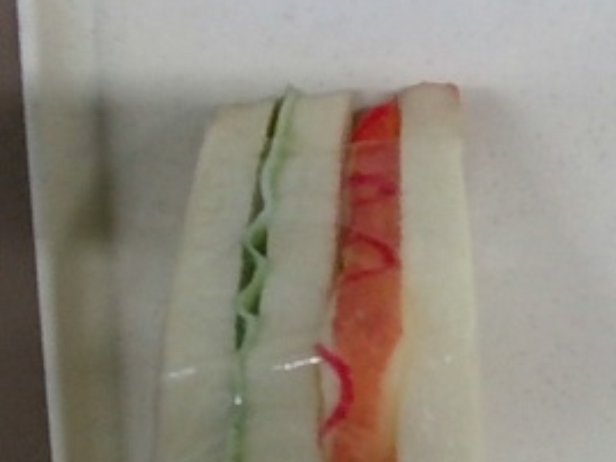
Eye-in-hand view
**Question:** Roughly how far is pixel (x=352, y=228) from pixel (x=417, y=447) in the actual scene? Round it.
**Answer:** Roughly 4 centimeters.

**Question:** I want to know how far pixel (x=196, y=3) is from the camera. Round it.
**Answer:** Roughly 18 centimeters.

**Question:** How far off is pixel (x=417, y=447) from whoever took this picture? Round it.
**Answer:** Roughly 13 centimeters.

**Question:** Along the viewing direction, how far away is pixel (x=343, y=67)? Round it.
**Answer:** Roughly 18 centimeters.

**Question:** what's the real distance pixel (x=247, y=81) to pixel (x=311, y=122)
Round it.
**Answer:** Roughly 2 centimeters.

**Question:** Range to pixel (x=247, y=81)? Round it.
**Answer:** Roughly 18 centimeters.

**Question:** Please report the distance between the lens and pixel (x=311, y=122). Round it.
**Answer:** Roughly 17 centimeters.

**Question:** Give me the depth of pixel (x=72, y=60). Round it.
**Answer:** Roughly 18 centimeters.

